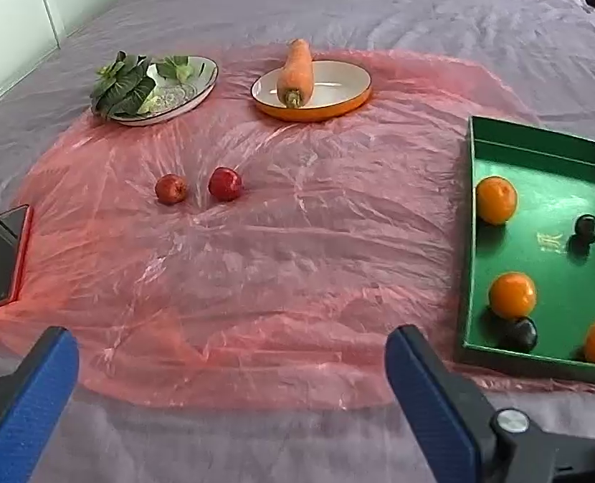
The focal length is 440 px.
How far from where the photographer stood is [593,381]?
269 mm

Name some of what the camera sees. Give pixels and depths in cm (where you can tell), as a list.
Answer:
- orange dish (320,95): 59.2 cm
- pink plastic sheet (281,246): 39.2 cm
- green tray (482,231)

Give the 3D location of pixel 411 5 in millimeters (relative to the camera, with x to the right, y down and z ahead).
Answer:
(273, -515, 864)

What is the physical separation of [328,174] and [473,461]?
0.399 meters

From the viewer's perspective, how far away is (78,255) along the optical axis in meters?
0.401

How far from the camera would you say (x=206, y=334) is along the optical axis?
32.9 centimetres

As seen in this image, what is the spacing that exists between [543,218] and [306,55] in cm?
41.2

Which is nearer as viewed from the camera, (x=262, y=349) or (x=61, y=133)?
(x=262, y=349)

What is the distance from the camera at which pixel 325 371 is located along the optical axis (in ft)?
0.991

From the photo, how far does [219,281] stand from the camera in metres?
0.368

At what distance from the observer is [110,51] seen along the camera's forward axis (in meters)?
0.803

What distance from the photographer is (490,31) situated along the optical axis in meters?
0.749

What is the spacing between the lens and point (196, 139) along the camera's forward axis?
536 millimetres

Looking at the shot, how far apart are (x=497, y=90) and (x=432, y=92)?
93mm

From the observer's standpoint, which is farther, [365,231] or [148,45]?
[148,45]

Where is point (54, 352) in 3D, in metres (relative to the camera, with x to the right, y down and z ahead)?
(-0.060, 0.029, 0.097)

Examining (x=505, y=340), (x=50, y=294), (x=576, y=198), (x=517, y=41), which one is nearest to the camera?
(x=505, y=340)
